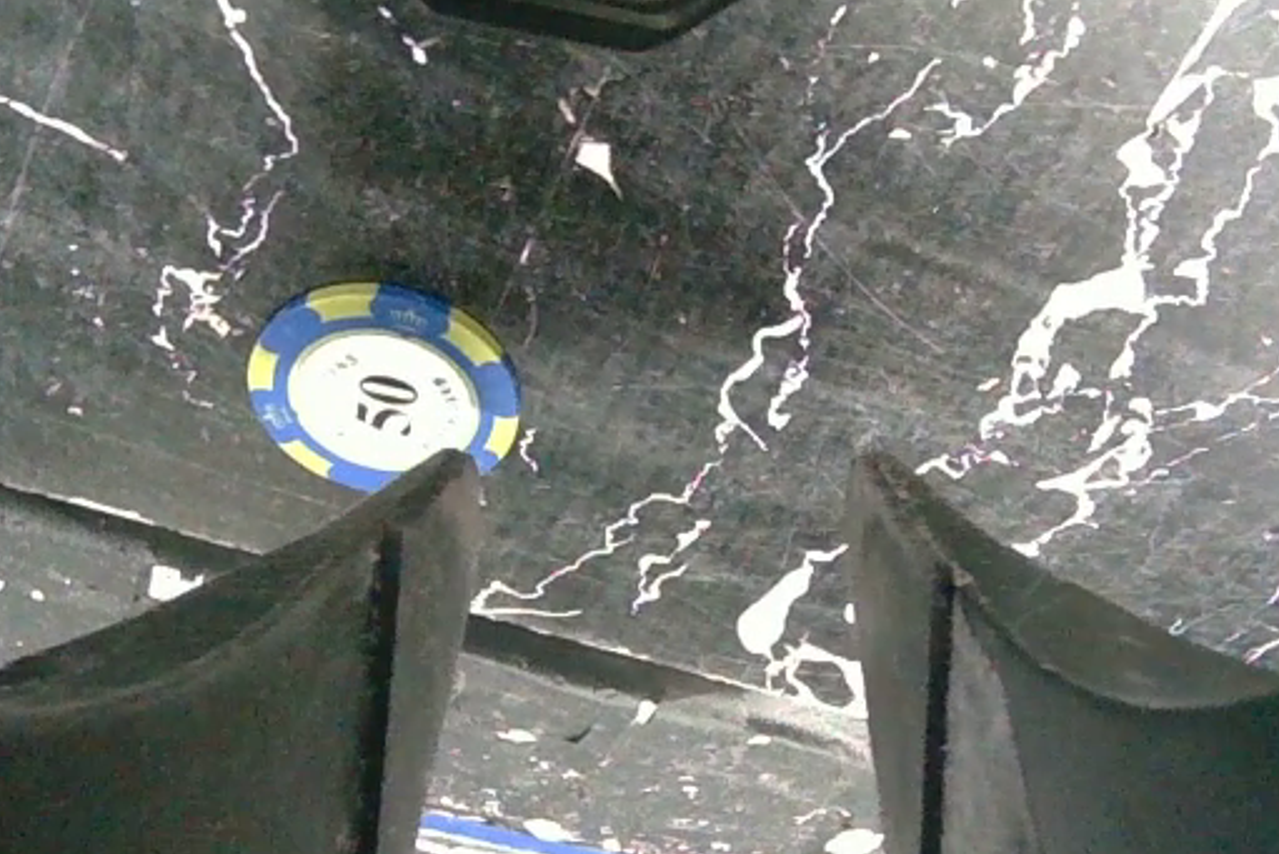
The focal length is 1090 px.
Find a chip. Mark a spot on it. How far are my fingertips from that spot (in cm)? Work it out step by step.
Where the fingertips would meet: at (655, 475), depth ≈ 14.9 cm
Chip: at (381, 384), depth ≈ 15.9 cm
Forward = object depth - fingertip depth = 15.9 - 14.9 = 1.0 cm
Right of the fingertips ≈ -4.1 cm
Down from the fingertips ≈ -1.2 cm
Total distance = sqrt(forward^2 + right^2 + down^2) = sqrt(1.0^2 + (-4.1)^2 + (-1.2)^2) = 4.4 cm
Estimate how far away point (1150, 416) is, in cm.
16.9
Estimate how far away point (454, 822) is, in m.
0.25
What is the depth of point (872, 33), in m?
0.13
